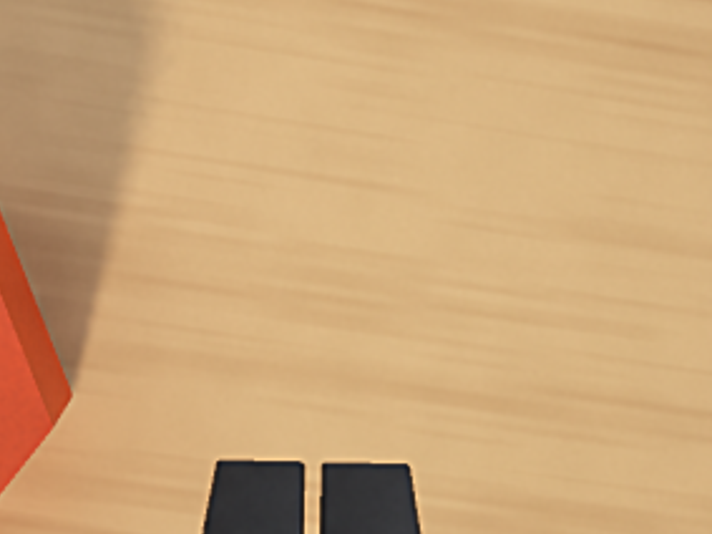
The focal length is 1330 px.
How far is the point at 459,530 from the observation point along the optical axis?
148 millimetres

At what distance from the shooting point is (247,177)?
0.469 feet

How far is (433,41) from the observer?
145mm

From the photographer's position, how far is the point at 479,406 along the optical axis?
0.147 meters

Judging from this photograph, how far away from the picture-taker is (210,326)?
14.3 centimetres

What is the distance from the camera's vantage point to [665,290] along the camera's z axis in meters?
0.149

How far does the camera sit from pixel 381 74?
144 mm
